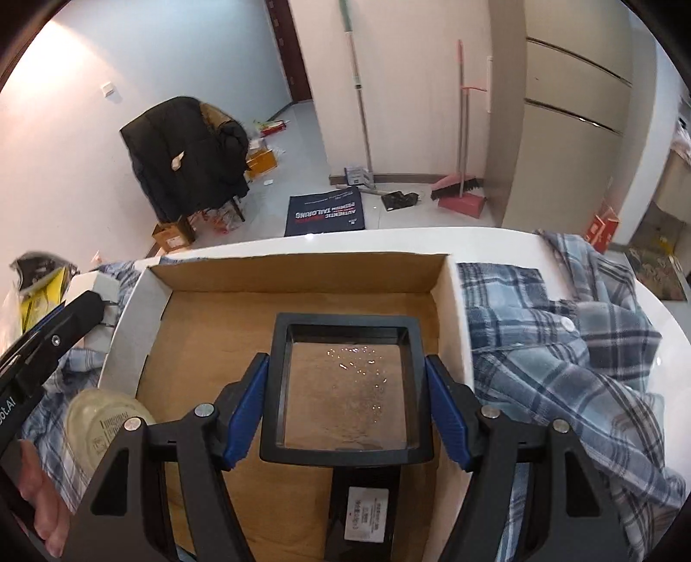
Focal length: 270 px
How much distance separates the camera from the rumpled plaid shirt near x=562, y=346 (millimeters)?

119

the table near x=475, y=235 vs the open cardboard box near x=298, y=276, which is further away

table

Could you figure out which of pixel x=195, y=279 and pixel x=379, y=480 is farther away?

pixel x=195, y=279

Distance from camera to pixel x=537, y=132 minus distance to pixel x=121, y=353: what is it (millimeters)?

508

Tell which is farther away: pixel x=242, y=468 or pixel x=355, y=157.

pixel x=355, y=157

